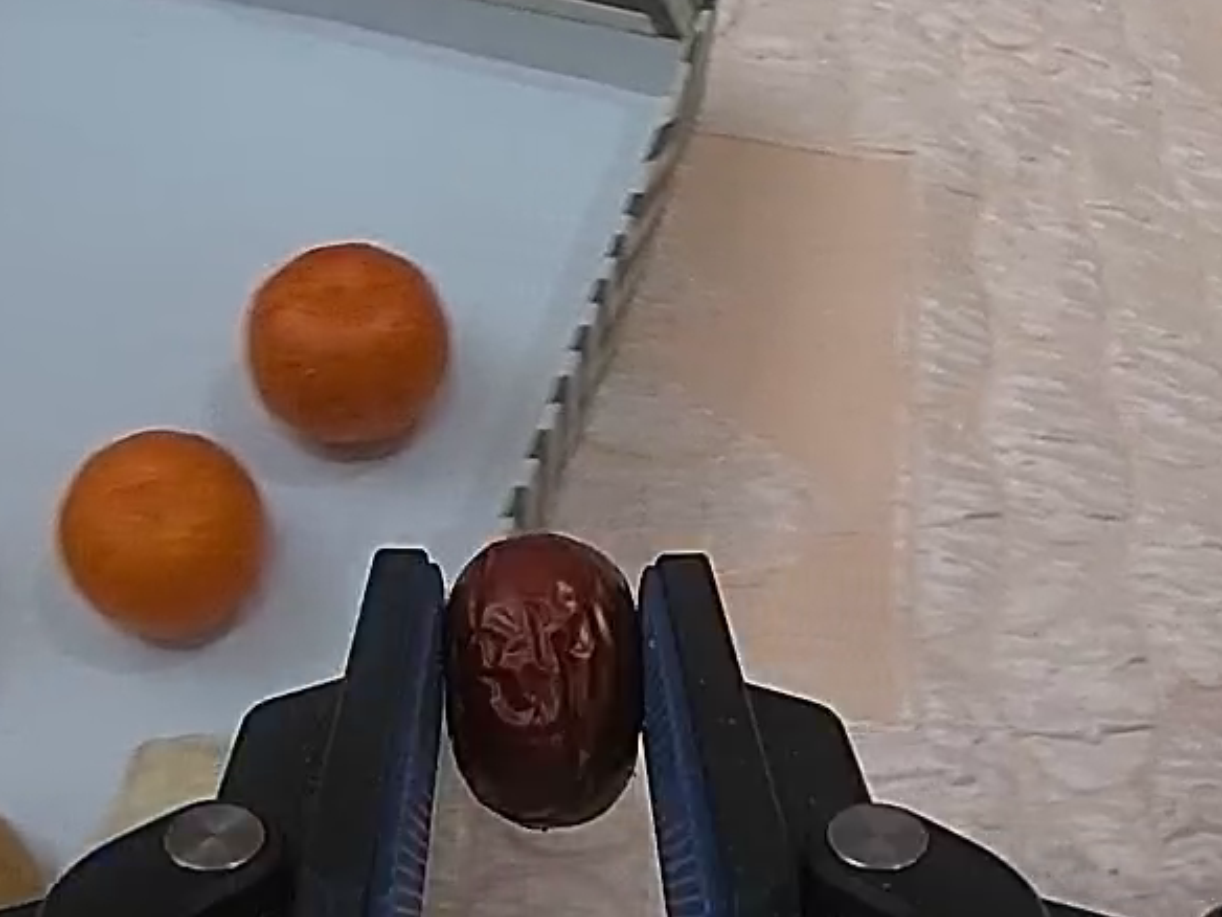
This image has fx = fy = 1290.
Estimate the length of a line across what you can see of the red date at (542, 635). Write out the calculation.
Actual span ~ 2.8 cm
Endpoints: (542, 532), (542, 828)
Span in pixels = 828 - 532 = 296 px
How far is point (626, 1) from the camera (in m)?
0.268
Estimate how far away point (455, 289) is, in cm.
24.3
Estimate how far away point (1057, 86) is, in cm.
29.8
